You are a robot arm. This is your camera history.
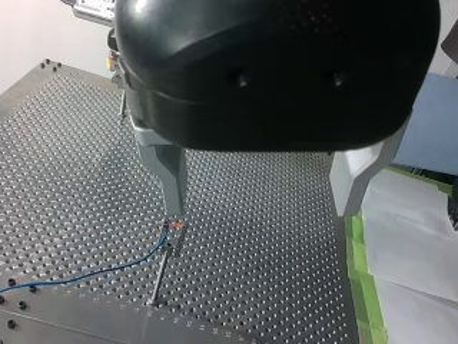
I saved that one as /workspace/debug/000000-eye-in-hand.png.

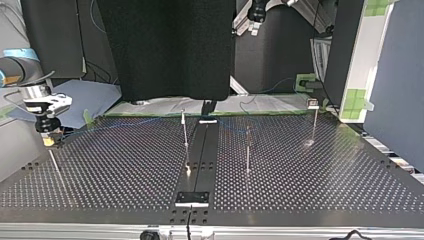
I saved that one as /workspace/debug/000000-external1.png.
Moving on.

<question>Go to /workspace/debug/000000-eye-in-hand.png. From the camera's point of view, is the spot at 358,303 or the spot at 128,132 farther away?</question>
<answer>spot at 128,132</answer>
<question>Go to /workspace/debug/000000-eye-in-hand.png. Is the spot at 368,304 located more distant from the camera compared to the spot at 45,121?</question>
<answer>Nope.</answer>
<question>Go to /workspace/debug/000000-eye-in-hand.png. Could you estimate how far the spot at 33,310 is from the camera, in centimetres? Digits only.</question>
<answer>58.6</answer>
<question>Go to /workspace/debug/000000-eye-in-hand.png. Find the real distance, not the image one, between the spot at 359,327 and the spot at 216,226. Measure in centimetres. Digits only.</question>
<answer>30.4</answer>
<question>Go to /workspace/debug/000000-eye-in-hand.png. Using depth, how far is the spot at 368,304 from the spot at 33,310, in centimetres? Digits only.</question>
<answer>54.2</answer>
